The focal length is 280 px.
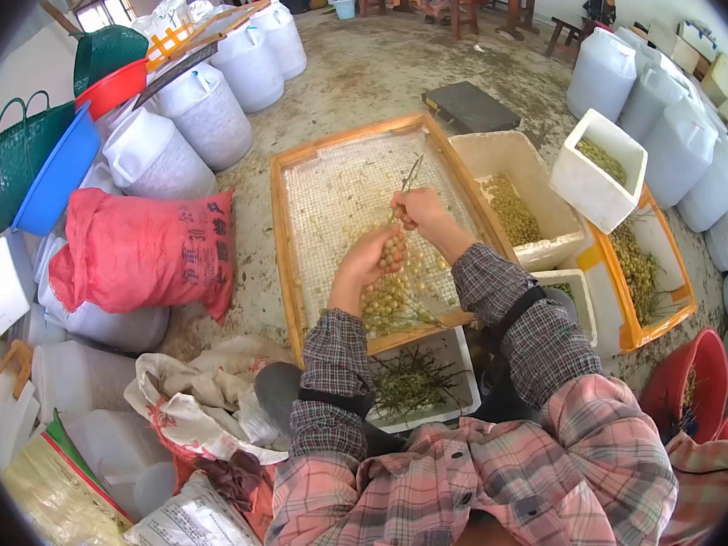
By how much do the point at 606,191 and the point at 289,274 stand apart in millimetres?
820

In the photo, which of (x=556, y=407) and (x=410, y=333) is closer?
(x=556, y=407)

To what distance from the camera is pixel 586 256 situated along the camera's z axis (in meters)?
0.680

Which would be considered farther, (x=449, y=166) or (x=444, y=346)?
(x=444, y=346)

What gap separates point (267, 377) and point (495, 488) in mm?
374

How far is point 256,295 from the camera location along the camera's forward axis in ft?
3.467

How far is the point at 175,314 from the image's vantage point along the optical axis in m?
1.092

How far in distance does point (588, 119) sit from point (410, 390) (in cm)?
101.6

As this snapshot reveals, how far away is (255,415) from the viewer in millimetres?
500

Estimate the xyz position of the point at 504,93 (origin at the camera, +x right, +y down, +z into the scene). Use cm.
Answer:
(88.3, -114.4, 134.4)

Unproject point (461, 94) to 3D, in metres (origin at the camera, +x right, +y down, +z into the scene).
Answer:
(0.495, -0.917, 1.166)

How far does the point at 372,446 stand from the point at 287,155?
2.463 feet

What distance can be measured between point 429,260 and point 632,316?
60.6 cm

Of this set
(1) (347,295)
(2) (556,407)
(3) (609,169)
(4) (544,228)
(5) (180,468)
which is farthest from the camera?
(4) (544,228)

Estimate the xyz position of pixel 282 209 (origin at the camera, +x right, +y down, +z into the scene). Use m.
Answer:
(-0.198, -0.153, 0.654)

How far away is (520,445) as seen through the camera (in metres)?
0.209

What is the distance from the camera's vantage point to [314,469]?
223mm

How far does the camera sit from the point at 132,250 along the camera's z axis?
0.648 meters

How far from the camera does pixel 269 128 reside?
144.7 centimetres

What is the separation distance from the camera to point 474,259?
1.186ft

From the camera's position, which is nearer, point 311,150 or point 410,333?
point 410,333

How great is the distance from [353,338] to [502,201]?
91.5 centimetres

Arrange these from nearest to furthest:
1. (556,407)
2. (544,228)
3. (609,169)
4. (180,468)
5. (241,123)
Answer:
(556,407)
(180,468)
(609,169)
(544,228)
(241,123)
